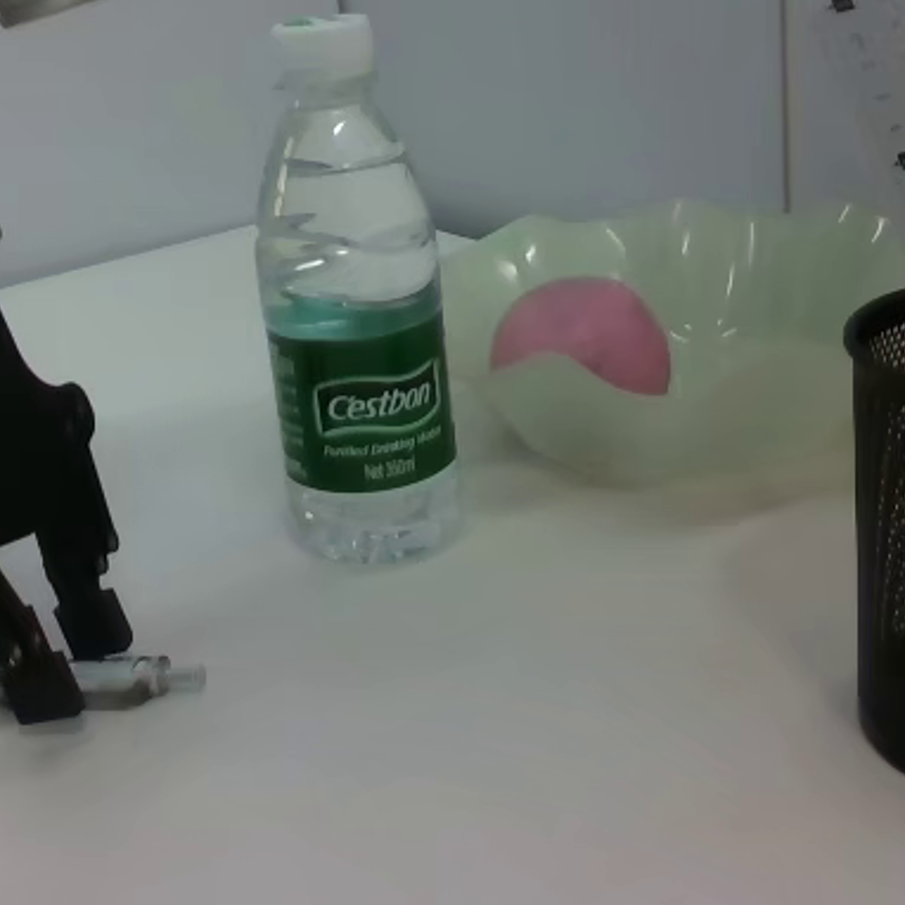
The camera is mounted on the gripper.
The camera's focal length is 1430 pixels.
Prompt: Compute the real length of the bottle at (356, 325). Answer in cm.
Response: Roughly 17.8 centimetres.

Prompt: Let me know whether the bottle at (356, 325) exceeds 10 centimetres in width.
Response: No.

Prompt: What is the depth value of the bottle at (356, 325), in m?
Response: It's 0.448 metres away.

